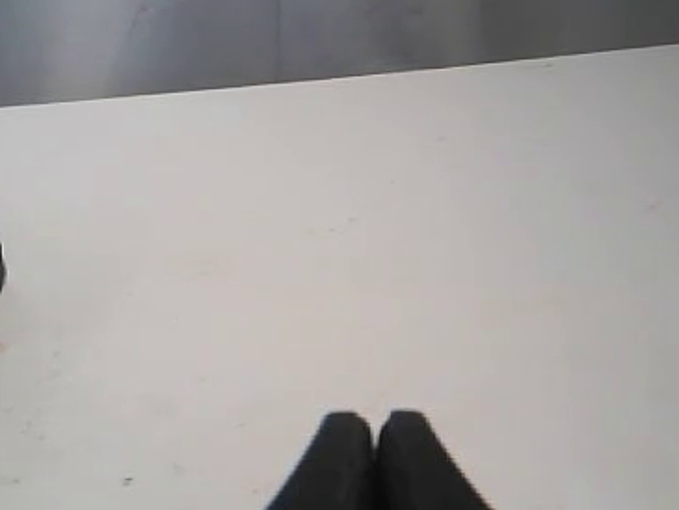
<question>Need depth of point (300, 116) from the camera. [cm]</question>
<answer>63.0 cm</answer>
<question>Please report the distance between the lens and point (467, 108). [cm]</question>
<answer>61.7 cm</answer>
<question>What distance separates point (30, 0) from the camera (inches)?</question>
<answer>31.0 in</answer>
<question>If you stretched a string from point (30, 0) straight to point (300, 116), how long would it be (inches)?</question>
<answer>12.0 in</answer>
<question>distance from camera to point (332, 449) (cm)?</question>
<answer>10.4 cm</answer>
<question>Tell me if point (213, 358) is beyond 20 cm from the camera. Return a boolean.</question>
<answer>True</answer>
